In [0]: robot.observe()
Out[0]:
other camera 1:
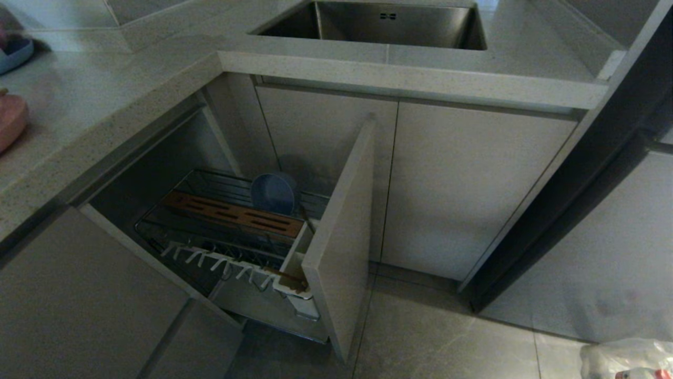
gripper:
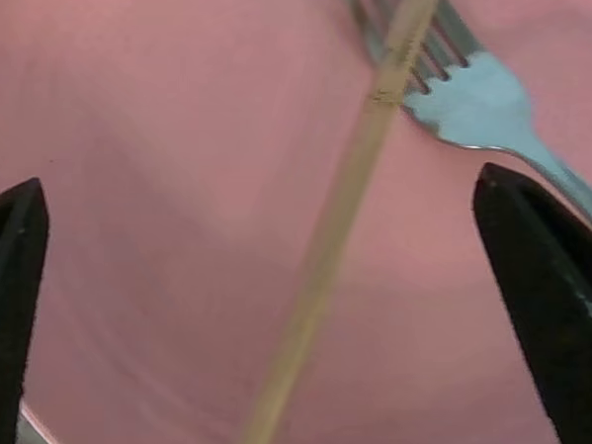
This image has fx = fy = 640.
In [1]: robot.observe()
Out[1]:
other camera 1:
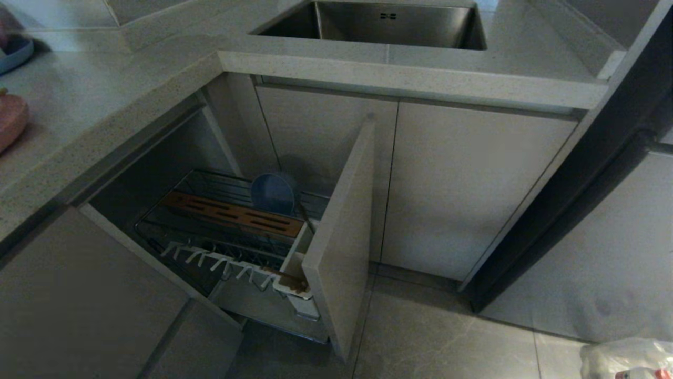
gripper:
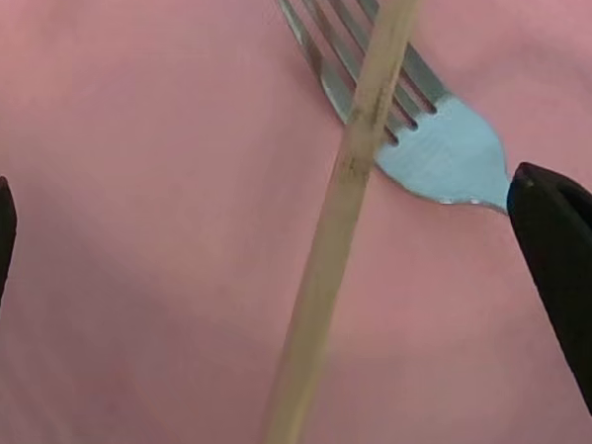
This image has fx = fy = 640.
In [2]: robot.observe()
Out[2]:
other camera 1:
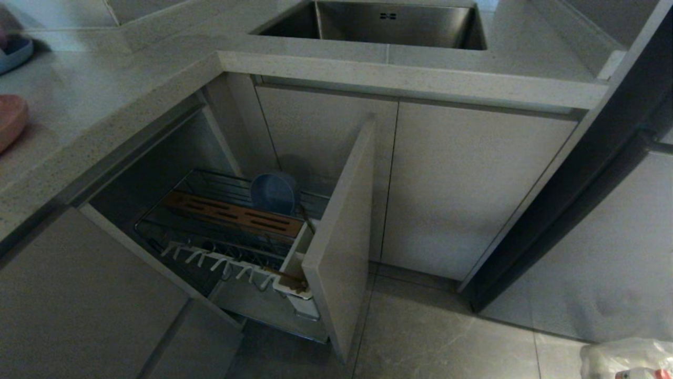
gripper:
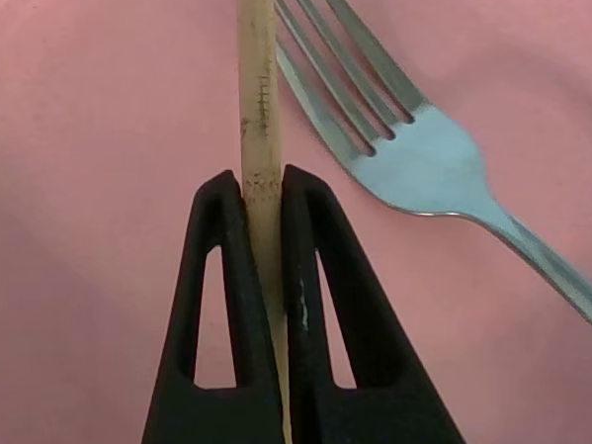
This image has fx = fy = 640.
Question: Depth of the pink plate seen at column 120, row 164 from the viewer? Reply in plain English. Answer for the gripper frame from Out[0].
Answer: The estimated depth of the pink plate seen at column 120, row 164 from the camera is 15.5 centimeters.

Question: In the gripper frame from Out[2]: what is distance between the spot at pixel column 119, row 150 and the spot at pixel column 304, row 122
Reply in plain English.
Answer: Going straight from the spot at pixel column 119, row 150 to the spot at pixel column 304, row 122 covers 4.3 centimeters.

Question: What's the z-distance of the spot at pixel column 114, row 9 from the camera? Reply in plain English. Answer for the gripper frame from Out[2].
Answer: The camera sees the spot at pixel column 114, row 9 at a depth of 14.4 centimeters.

